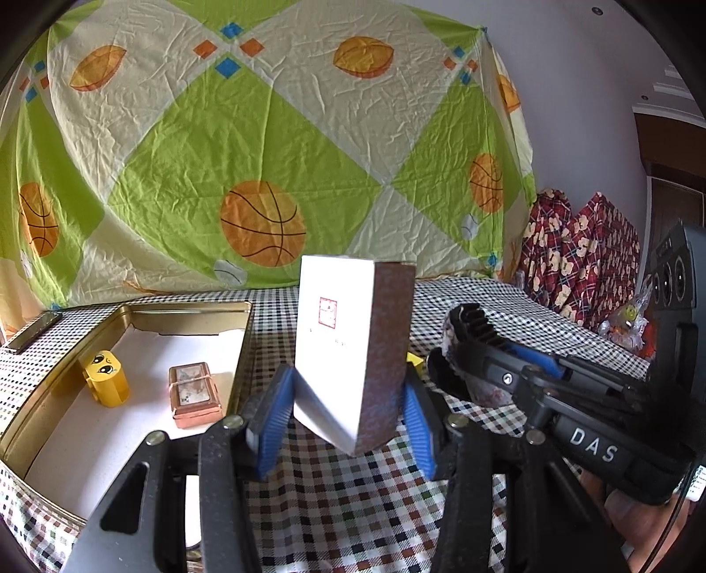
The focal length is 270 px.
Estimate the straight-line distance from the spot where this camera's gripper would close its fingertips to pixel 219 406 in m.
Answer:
0.12

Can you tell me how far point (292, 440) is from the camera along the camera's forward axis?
7.31 inches

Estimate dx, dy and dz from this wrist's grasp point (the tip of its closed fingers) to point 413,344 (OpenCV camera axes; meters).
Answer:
(0.089, 0.022, 0.211)

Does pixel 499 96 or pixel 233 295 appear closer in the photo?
pixel 233 295

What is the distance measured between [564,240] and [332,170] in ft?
2.57

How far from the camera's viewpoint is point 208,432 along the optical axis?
0.07 m

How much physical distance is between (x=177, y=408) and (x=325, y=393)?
0.15 meters

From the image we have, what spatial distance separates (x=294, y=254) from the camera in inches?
19.29

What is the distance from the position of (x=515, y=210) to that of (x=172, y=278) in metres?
0.92

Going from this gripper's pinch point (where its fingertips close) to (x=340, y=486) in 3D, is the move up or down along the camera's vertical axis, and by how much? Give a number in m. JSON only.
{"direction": "down", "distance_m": 0.089}

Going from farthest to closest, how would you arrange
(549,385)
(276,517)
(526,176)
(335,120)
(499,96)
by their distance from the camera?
1. (526,176)
2. (499,96)
3. (335,120)
4. (276,517)
5. (549,385)

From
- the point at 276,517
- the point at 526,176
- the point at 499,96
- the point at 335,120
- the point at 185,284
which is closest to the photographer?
the point at 276,517

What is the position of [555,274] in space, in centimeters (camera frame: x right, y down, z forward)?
(67.5, -8.5, 66.8)

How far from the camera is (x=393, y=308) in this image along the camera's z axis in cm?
8.9

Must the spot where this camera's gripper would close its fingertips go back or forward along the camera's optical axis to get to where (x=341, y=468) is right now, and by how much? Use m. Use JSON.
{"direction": "forward", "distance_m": 0.034}

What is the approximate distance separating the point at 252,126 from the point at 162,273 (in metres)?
0.32

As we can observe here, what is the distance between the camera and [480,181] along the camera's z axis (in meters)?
0.57

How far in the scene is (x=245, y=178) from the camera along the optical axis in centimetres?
40.6

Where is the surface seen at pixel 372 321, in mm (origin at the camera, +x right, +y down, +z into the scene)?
(9, 7, 85)

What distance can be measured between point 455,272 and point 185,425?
2.090 feet

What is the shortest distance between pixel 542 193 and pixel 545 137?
0.720 feet

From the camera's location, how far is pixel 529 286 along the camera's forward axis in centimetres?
69.7

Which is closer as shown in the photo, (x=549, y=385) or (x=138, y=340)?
(x=549, y=385)

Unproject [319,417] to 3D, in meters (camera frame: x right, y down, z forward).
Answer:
(-0.010, 0.047, 0.102)

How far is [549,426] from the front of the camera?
7.0 centimetres

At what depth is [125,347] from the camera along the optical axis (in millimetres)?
253

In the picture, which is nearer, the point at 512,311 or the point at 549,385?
the point at 549,385
